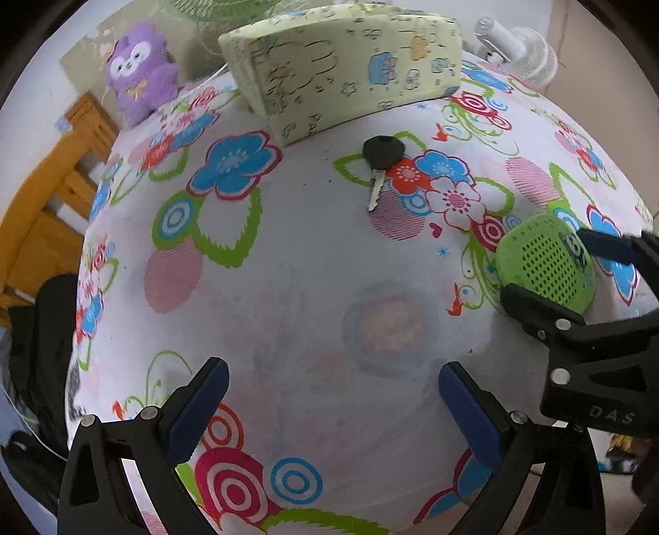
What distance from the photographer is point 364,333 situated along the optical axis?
122 mm

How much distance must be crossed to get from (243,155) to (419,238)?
15.8 centimetres

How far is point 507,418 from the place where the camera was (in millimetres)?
60

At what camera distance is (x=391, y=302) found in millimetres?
126

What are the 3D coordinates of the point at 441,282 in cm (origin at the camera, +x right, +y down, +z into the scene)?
(5.9, -0.3, 12.6)

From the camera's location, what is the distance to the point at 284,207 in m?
0.16

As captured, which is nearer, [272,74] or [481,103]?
[272,74]

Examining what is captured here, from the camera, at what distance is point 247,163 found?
17.9cm

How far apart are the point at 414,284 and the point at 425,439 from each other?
8.0cm

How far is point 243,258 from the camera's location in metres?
0.15

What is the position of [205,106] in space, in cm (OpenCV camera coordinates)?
(-17.4, -24.8, 24.8)

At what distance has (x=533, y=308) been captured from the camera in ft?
0.30

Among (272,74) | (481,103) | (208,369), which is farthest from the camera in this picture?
(481,103)

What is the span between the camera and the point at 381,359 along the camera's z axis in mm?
116

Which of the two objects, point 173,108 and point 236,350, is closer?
point 236,350

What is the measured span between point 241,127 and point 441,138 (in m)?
0.19

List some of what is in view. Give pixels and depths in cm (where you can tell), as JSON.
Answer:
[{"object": "pale green printed box", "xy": [342, 70], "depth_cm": 13.2}, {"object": "black-headed key", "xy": [381, 158], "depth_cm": 15.8}, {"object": "purple plush owl", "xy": [138, 74]}, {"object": "wooden chair", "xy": [54, 176]}]

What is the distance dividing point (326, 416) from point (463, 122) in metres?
0.26
